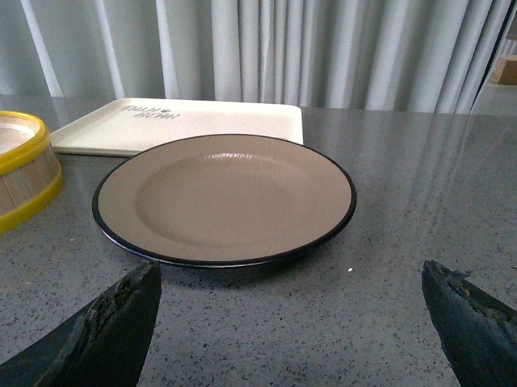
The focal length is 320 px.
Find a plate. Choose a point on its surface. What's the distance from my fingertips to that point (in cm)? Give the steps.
Where the fingertips would meet: pixel (284, 269), depth ≈ 10.0 cm
Plate: pixel (220, 201), depth ≈ 31.0 cm
Ahead = object depth − fingertip depth = 31.0 − 10.0 = 21.0 cm
Right of the fingertips ≈ -4.5 cm
Down from the fingertips ≈ -1.9 cm
Straight-line distance = √(ahead² + right² + down²) = √(21.0² + (-4.5)² + (-1.9)²) = 21.6 cm
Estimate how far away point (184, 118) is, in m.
0.612
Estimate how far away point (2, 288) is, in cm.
23.8
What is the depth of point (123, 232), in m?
0.225
